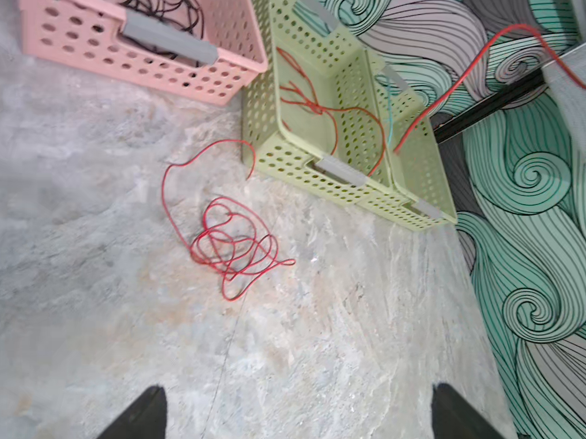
- Quick one: gripper-relative move to the pink basket located at (73, 25), all three components, in cm?
= 16.9 to the left, 10.7 up, 21.9 forward
